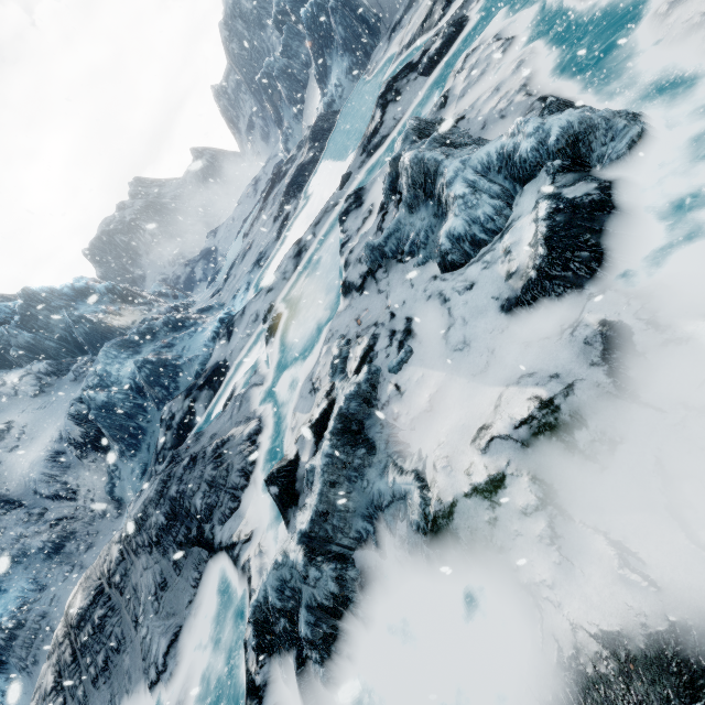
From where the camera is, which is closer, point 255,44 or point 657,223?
point 657,223

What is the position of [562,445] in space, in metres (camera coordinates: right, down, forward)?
(1.86, 0.83, 3.13)

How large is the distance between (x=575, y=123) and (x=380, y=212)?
4.79 meters

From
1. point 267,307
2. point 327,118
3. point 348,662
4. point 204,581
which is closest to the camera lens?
point 348,662

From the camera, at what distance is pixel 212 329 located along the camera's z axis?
2008 centimetres

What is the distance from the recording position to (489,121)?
6.93 meters

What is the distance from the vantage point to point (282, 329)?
39.6 ft

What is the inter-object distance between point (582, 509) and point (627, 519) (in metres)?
0.29

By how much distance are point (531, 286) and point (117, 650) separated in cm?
1193

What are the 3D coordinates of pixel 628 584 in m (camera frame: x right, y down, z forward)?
(1.92, 1.61, 2.45)

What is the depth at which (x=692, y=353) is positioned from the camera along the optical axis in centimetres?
281

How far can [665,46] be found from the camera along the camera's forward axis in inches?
177

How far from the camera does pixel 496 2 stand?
11008mm

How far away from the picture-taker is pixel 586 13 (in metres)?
6.51

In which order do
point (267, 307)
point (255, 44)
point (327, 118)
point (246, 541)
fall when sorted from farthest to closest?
point (255, 44)
point (327, 118)
point (267, 307)
point (246, 541)

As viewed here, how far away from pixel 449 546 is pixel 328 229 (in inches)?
483

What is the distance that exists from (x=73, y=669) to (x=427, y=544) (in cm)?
1156

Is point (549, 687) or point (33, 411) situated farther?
point (33, 411)

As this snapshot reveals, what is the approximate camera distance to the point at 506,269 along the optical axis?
4.45 m

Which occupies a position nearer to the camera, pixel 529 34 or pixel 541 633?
pixel 541 633

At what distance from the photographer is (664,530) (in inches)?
98.0

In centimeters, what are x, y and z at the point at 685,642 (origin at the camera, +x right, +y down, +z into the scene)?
(196, 170, 207)

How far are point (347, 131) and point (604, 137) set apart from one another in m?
22.0
